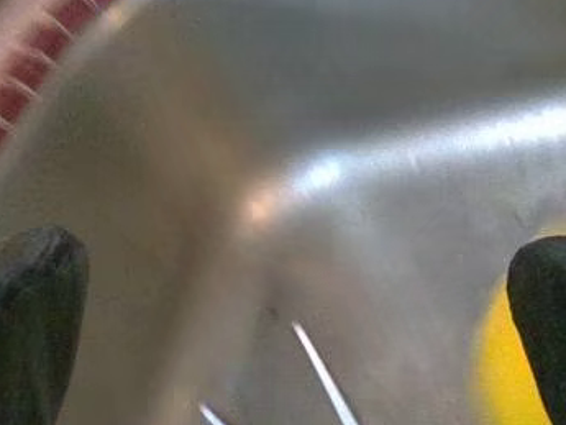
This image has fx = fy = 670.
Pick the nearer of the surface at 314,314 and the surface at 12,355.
The surface at 12,355 is the nearer one.

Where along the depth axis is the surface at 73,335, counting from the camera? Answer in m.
That's 0.090 meters.

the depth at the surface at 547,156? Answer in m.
About 0.289 meters.

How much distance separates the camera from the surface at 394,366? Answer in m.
About 0.267 meters.

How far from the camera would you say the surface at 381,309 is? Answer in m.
0.286 meters, roughly.

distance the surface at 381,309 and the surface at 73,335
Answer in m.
0.210 meters

